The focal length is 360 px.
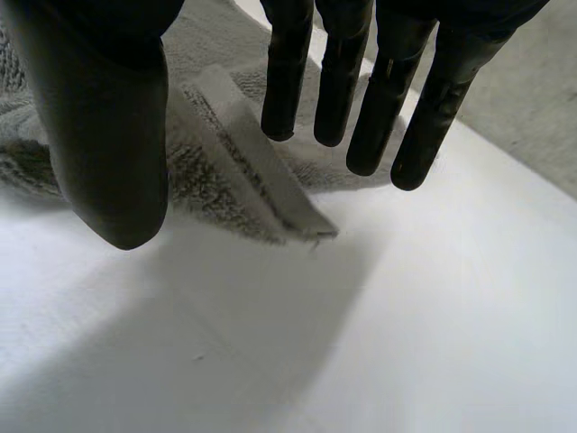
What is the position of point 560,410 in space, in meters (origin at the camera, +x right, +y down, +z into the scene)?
(0.141, 0.101, 0.181)

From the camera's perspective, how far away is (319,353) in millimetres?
149

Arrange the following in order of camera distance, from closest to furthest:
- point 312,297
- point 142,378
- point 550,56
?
point 142,378 → point 312,297 → point 550,56

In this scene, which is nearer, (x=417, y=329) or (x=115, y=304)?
(x=115, y=304)

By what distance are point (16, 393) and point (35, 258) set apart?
0.05 meters

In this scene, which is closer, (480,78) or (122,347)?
(122,347)

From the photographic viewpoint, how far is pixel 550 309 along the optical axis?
0.803 feet

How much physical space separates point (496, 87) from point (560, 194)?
176 mm

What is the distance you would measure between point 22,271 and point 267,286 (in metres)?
0.09

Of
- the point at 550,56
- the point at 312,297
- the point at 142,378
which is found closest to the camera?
the point at 142,378

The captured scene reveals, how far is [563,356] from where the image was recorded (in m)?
0.21

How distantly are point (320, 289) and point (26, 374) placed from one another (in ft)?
0.39

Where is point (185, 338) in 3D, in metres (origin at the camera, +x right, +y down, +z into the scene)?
(-0.036, 0.046, 0.129)

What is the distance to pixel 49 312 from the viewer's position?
11.6 centimetres

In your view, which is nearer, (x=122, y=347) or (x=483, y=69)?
(x=122, y=347)

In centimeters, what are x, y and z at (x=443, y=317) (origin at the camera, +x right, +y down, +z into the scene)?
(8.7, 5.7, 19.4)

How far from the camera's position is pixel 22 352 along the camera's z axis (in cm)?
10.6

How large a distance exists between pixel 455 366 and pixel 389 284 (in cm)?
5.0

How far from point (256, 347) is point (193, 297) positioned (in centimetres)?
3.2

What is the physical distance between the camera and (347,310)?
0.17m

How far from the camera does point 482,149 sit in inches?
19.63

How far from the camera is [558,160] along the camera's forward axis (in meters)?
0.51

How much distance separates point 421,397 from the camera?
0.501 feet
